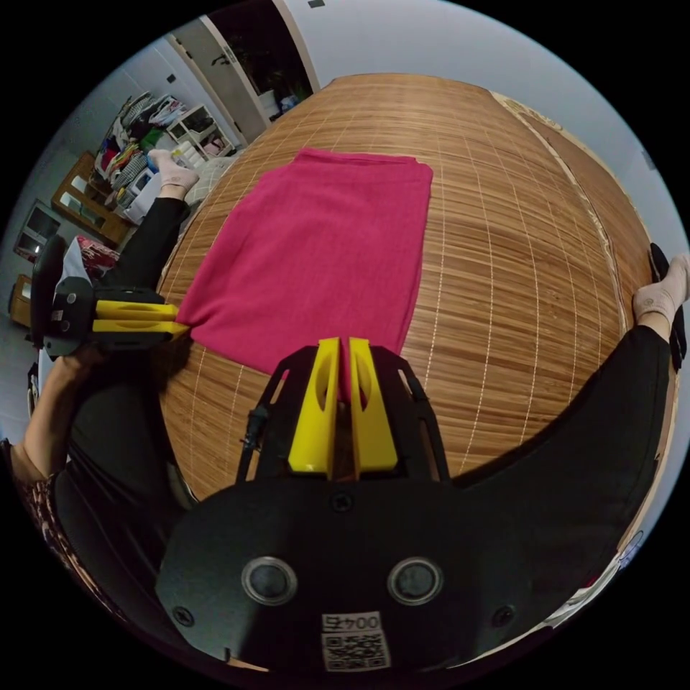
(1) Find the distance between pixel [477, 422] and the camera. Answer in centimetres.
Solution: About 18.5 centimeters
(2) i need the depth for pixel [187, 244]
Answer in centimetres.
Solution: About 31.9 centimeters
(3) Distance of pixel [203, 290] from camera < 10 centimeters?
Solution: No
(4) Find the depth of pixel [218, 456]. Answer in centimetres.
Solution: About 23.7 centimeters
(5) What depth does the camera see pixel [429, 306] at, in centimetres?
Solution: About 21.5 centimeters
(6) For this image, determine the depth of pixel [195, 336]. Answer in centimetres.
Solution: About 25.5 centimeters
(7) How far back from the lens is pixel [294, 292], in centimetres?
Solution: About 23.3 centimeters
